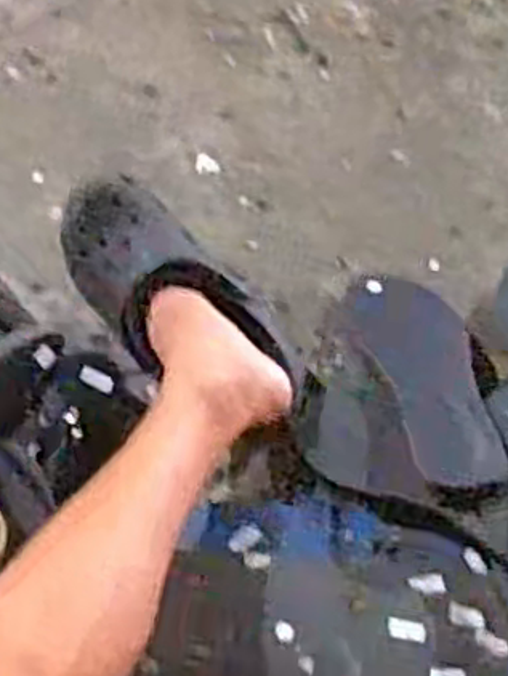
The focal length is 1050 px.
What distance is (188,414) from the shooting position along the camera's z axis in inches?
27.82

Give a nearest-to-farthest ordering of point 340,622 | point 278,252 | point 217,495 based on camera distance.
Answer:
point 340,622, point 217,495, point 278,252

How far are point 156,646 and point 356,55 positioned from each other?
0.65m

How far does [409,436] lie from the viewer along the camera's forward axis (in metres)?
0.80

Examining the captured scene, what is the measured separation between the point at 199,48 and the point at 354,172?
0.763 ft

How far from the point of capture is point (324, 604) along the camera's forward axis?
0.73 metres

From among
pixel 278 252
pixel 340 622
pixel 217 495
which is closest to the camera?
pixel 340 622

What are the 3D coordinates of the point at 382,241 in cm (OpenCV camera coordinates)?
(11.5, -8.7, 94.2)

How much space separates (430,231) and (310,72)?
240mm

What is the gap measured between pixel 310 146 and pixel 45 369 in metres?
0.40

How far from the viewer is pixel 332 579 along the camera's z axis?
28.98 inches

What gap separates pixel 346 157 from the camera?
1.01 meters

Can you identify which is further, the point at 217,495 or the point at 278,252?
the point at 278,252

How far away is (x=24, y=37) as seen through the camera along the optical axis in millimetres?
1108

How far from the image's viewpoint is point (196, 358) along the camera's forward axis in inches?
29.59

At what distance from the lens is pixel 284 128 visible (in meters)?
1.03

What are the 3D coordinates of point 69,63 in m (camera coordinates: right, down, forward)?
(-0.189, -0.283, 1.083)

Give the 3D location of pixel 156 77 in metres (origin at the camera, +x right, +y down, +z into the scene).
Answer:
(-0.099, -0.266, 1.070)

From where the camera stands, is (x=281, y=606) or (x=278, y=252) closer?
(x=281, y=606)

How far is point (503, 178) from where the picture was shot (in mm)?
977

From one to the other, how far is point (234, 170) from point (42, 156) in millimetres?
187

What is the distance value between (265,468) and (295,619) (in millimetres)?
128

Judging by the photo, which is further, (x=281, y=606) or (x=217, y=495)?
(x=217, y=495)
